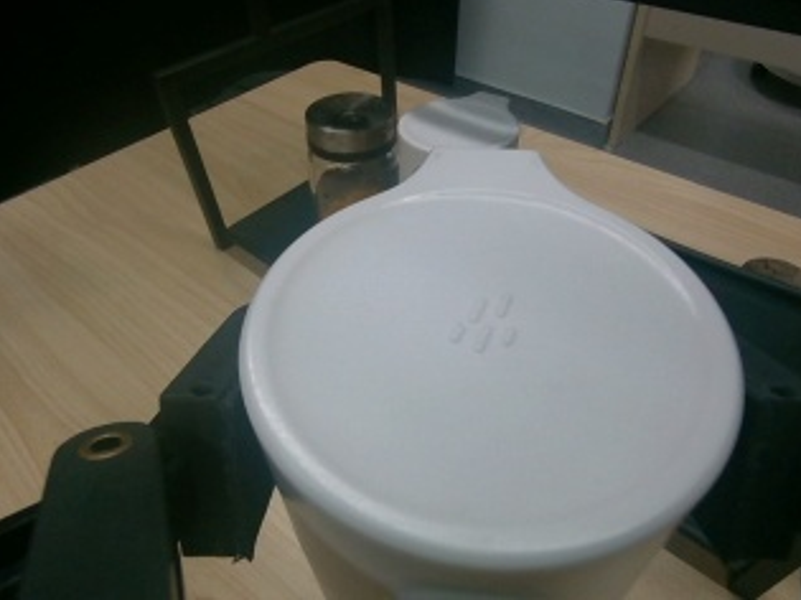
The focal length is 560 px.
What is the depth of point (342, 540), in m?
0.064
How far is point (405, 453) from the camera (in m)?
0.065
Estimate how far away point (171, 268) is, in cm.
48.4
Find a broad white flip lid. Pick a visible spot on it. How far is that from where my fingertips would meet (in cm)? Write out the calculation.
Where the fingertips would meet: at (457, 327), depth ~ 11.2 cm
Broad white flip lid: at (492, 372), depth ~ 7.2 cm
Ahead = object depth - fingertip depth = 7.2 - 11.2 = -4.0 cm
Right of the fingertips ~ 0.1 cm
Down from the fingertips ~ 0.4 cm
Distance = sqrt(ahead**2 + right**2 + down**2) = sqrt((-4.0)**2 + 0.1**2 + 0.4**2) = 4.0 cm
